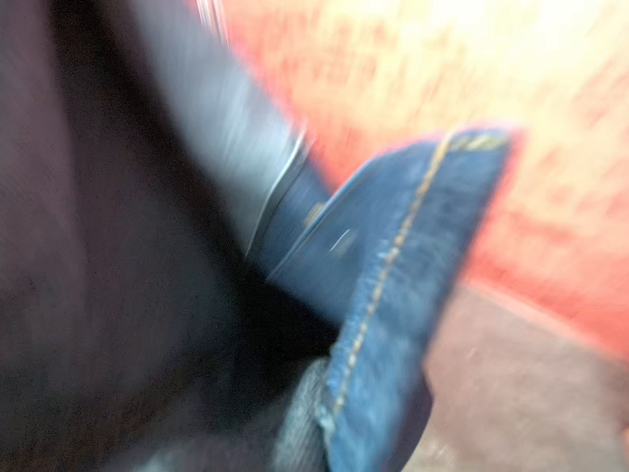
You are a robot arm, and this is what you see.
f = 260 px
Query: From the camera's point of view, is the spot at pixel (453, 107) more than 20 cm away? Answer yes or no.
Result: Yes
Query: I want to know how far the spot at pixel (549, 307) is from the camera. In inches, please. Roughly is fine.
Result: Maybe 15 in.
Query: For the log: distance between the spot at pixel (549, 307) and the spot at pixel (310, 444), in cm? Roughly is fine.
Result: approx 49 cm
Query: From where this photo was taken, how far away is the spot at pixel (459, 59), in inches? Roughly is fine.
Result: Estimated at 12 in.
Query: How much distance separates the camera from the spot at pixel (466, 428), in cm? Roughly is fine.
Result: Somewhere near 30 cm.
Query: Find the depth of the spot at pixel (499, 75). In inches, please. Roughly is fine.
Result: Estimated at 12 in.
